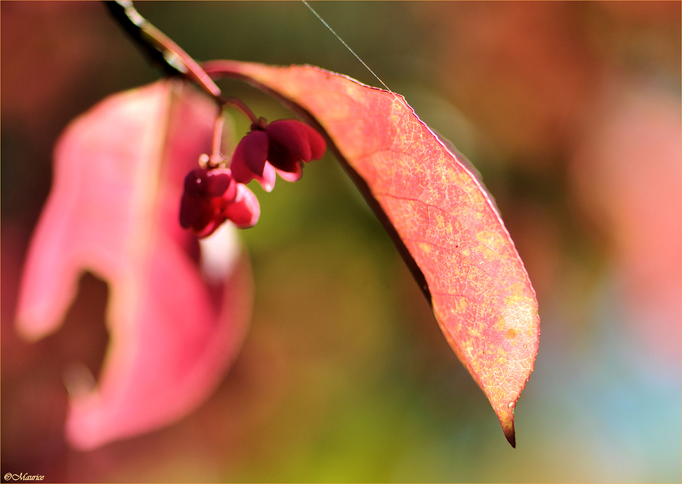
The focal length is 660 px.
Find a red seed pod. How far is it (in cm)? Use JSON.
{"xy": [276, 152], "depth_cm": 9.0}
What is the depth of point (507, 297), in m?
0.08
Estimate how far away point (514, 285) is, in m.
0.07
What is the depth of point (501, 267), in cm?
7.6
